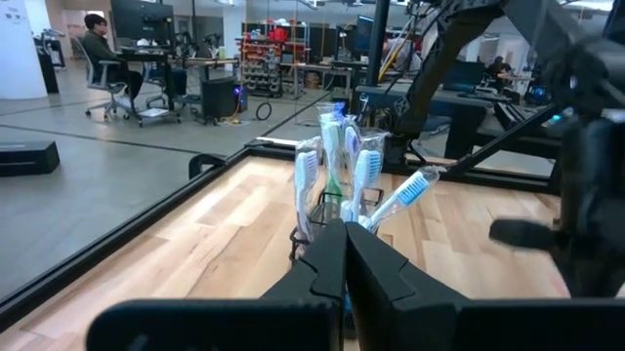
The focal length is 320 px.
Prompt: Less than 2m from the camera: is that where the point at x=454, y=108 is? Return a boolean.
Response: true

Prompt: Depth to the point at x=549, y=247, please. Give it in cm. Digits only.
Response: 33.9

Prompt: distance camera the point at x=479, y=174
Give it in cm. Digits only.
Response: 74.6

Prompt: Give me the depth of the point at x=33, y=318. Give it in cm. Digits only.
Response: 31.5

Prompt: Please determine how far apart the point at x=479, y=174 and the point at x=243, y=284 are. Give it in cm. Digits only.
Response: 61.4

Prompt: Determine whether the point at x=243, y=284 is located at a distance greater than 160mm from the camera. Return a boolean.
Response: true

